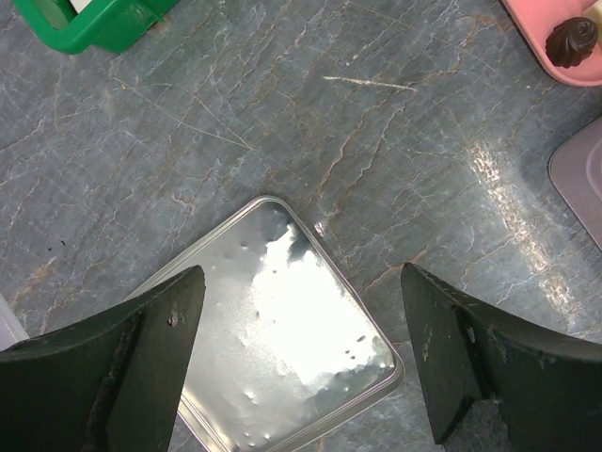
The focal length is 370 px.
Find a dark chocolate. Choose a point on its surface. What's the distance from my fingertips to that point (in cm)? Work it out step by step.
Where the fingertips would meet: at (302, 273), depth ≈ 14.9 cm
Dark chocolate: at (571, 41), depth ≈ 23.0 cm
Ahead = object depth − fingertip depth = 23.0 − 14.9 = 8.1 cm
Right of the fingertips ≈ 16.9 cm
Down from the fingertips ≈ -13.5 cm
Distance = √(ahead² + right² + down²) = √(8.1² + 16.9² + (-13.5)²) = 23.1 cm
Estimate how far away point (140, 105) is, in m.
0.293
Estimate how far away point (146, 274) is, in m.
0.313
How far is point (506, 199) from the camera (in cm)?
26.6
